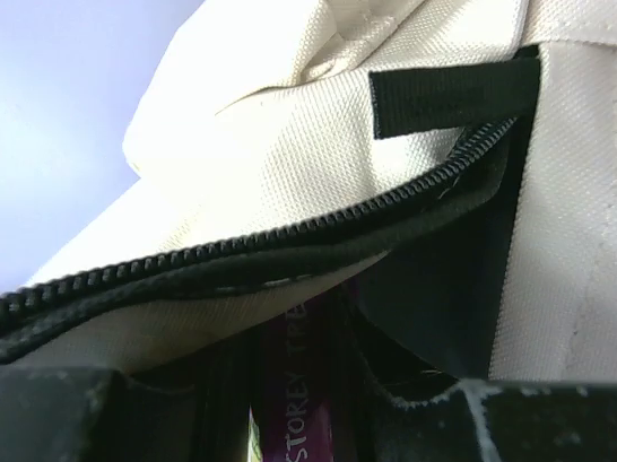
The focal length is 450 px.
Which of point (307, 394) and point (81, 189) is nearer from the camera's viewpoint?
point (307, 394)

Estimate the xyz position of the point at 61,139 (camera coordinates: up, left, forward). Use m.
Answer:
(0.107, 0.290, 0.511)

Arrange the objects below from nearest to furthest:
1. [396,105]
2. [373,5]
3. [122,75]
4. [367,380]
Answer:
[367,380] < [396,105] < [373,5] < [122,75]

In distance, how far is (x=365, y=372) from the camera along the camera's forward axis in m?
0.08

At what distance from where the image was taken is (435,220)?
106mm

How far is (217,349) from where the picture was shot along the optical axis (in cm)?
8.7

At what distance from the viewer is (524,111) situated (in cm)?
12.5

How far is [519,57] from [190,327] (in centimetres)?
11.7

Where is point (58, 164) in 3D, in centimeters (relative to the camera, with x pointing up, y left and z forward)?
(8.2, 30.6, 53.2)

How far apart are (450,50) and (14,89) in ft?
1.58

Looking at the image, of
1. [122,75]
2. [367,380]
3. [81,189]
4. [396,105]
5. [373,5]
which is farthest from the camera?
[81,189]

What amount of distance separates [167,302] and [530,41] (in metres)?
0.12

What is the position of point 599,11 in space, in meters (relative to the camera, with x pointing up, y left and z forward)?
(0.063, -0.083, 0.129)

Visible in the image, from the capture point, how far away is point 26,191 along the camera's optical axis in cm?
54.4

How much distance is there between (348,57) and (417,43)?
22 mm

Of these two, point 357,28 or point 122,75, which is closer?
point 357,28

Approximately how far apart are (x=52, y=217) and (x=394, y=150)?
1.955 ft

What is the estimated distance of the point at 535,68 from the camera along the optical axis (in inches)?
4.96

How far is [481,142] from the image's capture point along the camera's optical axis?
117 millimetres

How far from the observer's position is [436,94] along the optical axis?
0.12 meters

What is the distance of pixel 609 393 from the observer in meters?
0.03

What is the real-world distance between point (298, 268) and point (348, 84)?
0.196 feet

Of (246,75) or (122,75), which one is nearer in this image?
(246,75)
